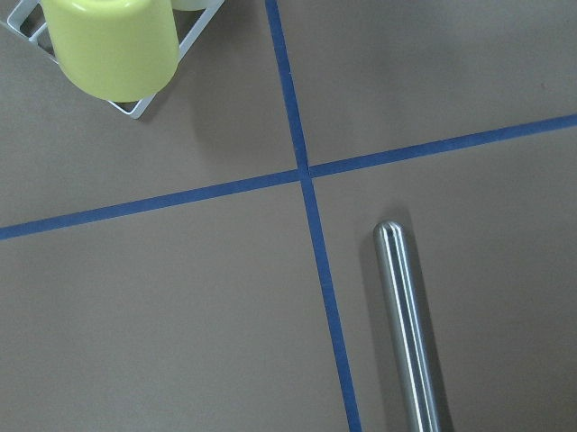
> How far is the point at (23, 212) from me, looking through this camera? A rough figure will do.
roughly 0.35 m
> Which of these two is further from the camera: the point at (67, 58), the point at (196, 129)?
the point at (196, 129)
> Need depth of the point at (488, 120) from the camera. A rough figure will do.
roughly 0.34 m
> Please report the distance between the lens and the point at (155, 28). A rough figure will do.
roughly 0.22 m
